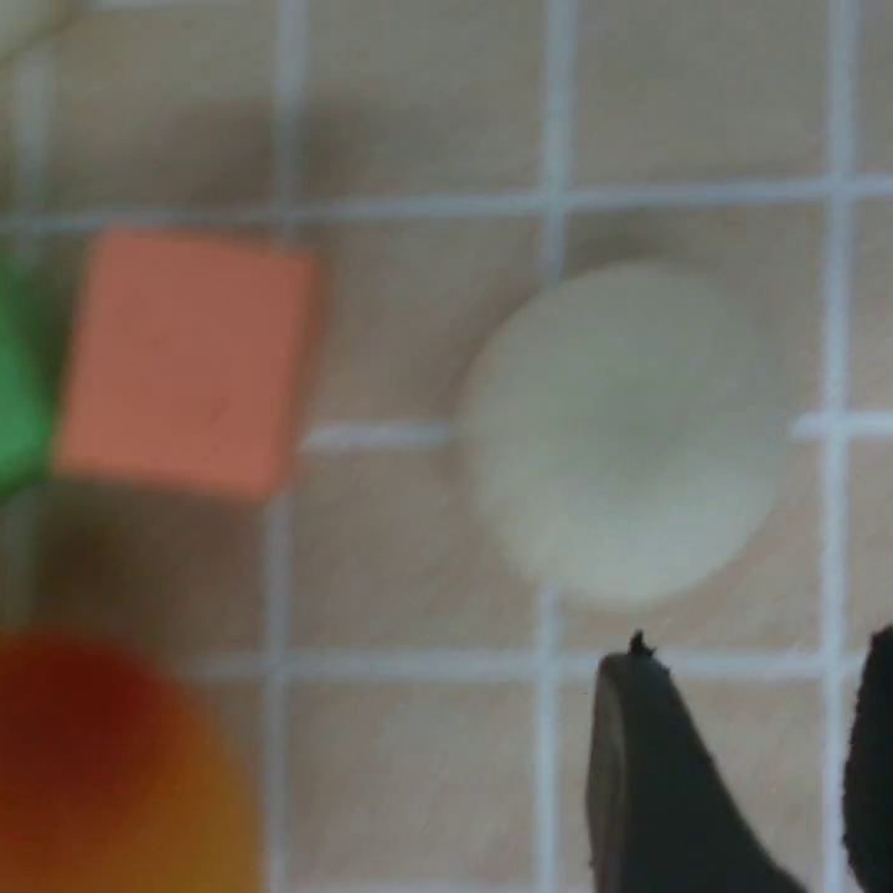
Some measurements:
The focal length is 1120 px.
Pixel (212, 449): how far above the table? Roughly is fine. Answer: approximately 35 mm
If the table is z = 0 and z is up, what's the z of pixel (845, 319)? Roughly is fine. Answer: approximately 0 mm
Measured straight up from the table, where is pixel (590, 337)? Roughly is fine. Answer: approximately 33 mm
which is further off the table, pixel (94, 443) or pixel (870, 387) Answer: pixel (94, 443)
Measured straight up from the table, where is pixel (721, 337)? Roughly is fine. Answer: approximately 30 mm
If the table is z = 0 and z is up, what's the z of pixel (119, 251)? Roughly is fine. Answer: approximately 36 mm
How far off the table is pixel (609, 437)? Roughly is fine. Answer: approximately 30 mm
